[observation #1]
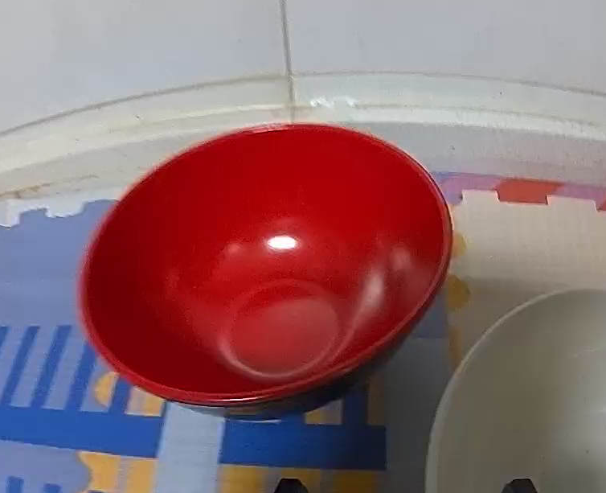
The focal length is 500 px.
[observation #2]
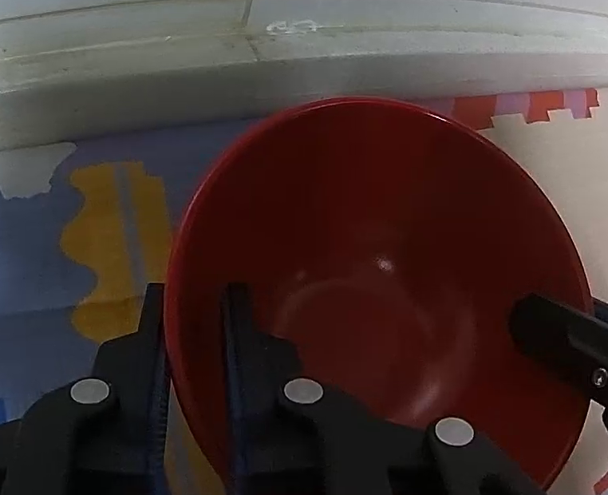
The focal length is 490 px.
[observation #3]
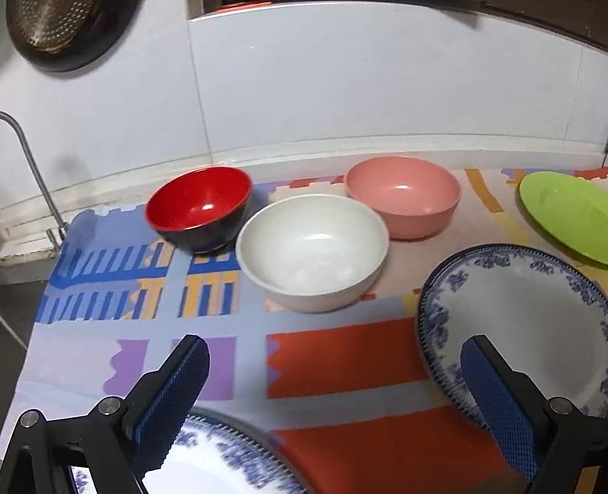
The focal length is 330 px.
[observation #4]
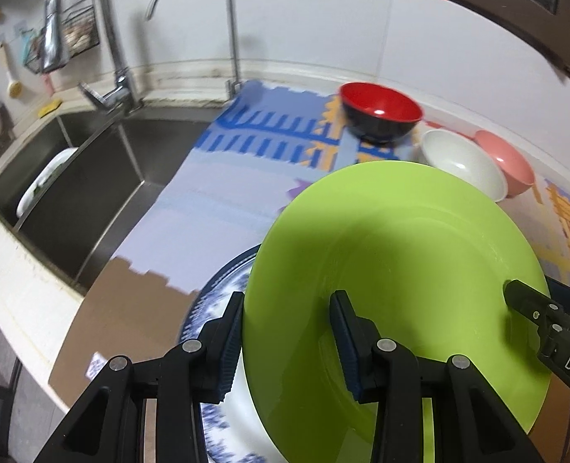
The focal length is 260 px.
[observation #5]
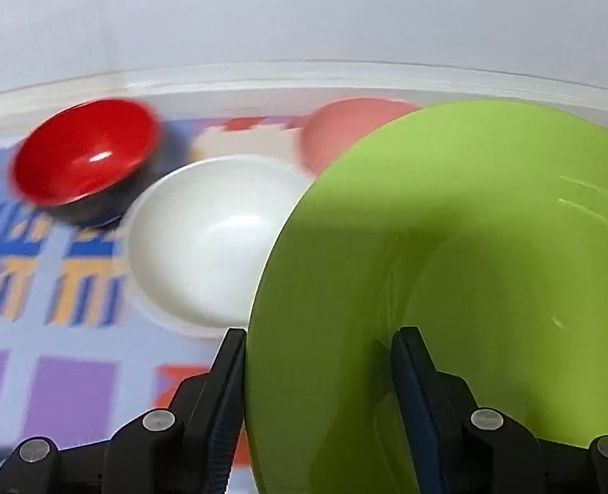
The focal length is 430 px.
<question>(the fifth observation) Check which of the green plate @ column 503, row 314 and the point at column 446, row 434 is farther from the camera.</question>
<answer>the green plate @ column 503, row 314</answer>
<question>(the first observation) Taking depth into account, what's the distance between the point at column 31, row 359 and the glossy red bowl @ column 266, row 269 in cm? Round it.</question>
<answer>approximately 12 cm</answer>
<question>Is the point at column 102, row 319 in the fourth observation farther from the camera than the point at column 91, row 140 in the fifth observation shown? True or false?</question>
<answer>false</answer>
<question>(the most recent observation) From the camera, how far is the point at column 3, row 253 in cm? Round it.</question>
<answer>approximately 28 cm</answer>
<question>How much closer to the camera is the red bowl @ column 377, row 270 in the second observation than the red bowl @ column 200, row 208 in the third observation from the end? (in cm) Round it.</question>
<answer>20 cm</answer>
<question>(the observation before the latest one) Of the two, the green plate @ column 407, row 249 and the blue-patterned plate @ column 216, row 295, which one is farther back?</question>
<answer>the blue-patterned plate</answer>
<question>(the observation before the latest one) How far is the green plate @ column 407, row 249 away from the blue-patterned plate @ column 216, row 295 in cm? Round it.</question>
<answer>approximately 14 cm</answer>
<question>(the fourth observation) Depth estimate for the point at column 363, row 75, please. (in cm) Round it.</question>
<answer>approximately 36 cm</answer>
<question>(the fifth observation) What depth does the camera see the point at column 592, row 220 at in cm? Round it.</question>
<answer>approximately 15 cm</answer>
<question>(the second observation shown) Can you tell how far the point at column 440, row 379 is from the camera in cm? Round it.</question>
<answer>approximately 15 cm</answer>
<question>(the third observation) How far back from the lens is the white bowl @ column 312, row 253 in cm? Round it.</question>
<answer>approximately 32 cm</answer>
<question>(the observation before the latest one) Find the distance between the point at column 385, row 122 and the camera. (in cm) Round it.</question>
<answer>approximately 26 cm</answer>
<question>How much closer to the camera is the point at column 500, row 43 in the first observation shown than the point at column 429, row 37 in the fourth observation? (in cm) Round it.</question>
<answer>6 cm</answer>
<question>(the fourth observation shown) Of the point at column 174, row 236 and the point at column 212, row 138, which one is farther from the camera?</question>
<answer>the point at column 212, row 138</answer>
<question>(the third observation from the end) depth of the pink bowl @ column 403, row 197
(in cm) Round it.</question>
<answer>approximately 36 cm</answer>
